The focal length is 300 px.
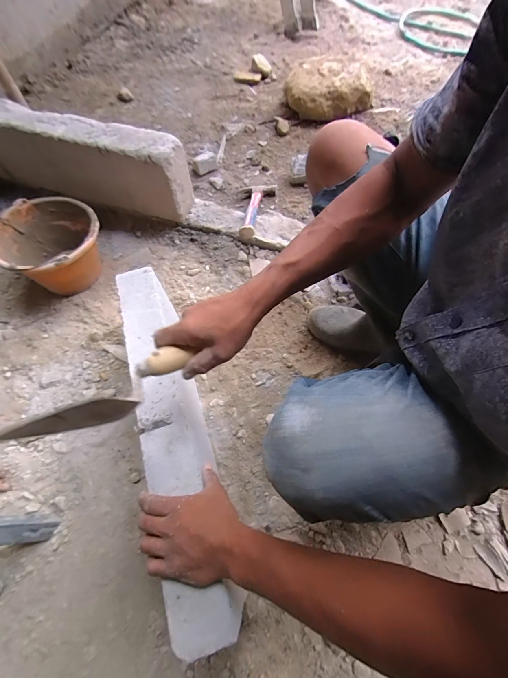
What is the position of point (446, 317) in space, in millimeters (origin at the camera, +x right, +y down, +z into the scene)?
(195, -22, 301)

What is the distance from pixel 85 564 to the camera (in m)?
0.548

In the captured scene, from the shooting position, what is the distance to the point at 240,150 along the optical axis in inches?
44.33

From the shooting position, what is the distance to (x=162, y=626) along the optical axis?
509 mm

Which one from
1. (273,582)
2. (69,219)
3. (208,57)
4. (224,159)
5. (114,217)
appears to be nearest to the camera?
(273,582)

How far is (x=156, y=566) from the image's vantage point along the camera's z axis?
36.9cm

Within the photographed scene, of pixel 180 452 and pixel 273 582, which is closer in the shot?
pixel 273 582

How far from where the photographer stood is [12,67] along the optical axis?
1.098m

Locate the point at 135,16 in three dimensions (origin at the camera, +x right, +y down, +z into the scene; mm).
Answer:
(-577, -1572, 1450)

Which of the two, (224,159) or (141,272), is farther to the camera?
(224,159)

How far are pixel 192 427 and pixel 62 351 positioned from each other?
1.626ft

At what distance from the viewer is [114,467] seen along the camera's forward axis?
61.7 centimetres

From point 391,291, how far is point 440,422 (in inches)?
11.63

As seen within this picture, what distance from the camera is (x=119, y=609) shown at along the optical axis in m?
0.519

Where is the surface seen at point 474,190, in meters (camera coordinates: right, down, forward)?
(0.186, -0.125, 0.251)

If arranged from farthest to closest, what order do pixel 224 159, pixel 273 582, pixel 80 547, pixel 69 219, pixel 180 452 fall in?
pixel 224 159 > pixel 69 219 > pixel 80 547 > pixel 180 452 > pixel 273 582

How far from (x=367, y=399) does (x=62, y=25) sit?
6.261ft

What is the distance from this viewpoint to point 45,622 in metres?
0.513

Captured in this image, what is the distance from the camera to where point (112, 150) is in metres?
0.717

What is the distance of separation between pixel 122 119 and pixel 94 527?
4.708 ft

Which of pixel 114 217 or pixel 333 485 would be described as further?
pixel 114 217

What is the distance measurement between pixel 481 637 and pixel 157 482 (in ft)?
1.204

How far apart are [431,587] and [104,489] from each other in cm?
57.7
